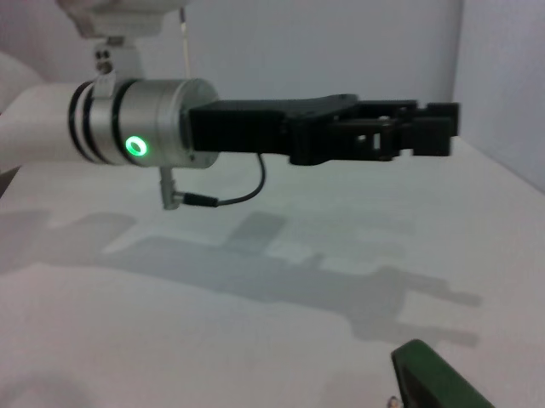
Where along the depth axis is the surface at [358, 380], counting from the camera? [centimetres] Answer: Around 33.9 cm.
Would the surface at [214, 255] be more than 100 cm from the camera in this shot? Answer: no
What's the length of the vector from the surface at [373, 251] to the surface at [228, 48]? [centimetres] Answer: That's roughly 32.0 cm.
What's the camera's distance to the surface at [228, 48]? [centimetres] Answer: 63.3 cm from the camera.
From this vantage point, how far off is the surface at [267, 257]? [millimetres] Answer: That's 465 mm.
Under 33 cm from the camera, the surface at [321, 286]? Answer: no
